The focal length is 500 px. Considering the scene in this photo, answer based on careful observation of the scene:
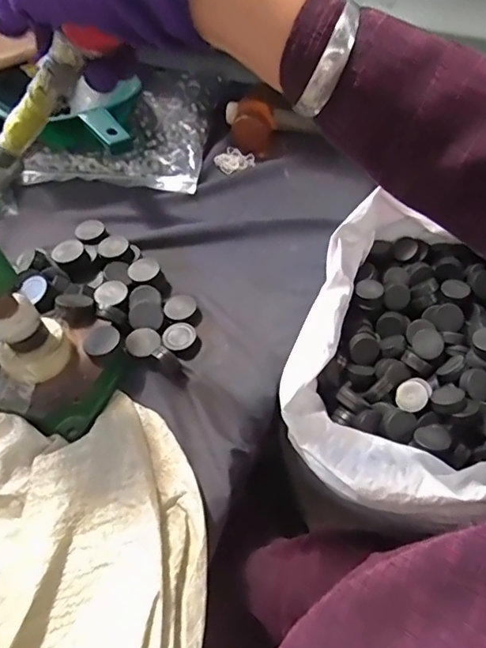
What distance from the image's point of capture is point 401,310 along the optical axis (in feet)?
1.873

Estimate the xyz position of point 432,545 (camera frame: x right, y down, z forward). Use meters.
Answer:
(0.105, 0.121, 0.264)

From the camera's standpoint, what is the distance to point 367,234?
57.3 centimetres

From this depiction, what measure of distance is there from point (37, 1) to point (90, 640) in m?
0.376

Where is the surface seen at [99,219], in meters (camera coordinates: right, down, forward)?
(-0.170, -0.129, 0.636)

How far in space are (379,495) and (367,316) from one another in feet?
0.764

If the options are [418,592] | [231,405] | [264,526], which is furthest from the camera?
[264,526]

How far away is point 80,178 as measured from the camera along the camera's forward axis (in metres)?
0.677

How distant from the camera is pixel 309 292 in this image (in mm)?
536

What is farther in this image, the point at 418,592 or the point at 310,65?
the point at 418,592

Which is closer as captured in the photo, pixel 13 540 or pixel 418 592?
pixel 418 592

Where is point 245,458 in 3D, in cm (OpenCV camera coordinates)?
(0.6, 11.7, 44.0)

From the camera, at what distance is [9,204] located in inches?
26.62

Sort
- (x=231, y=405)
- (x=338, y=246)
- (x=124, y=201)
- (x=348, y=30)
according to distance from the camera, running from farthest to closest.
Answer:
(x=124, y=201), (x=338, y=246), (x=231, y=405), (x=348, y=30)

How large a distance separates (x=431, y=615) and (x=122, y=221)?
530mm

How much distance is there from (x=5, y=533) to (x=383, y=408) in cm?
32.9

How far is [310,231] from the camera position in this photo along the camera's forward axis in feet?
1.890

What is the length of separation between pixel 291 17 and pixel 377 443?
1.088 feet

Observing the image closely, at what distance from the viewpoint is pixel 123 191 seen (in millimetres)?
660

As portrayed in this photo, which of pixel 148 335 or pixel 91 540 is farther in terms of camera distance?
pixel 148 335

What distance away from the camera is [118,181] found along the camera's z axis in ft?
2.194

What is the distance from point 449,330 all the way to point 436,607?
0.345 meters

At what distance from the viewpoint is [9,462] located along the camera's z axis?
432mm
